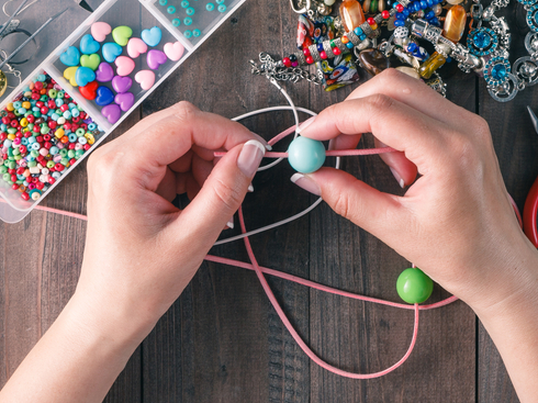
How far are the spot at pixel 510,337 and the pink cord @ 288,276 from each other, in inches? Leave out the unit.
5.9

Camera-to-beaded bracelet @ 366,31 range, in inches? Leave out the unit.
20.3

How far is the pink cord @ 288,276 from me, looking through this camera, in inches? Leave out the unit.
20.5

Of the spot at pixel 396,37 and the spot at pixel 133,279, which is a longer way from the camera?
spot at pixel 396,37

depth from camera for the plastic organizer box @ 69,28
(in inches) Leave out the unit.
20.8

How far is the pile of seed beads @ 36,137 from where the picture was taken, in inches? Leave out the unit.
20.4

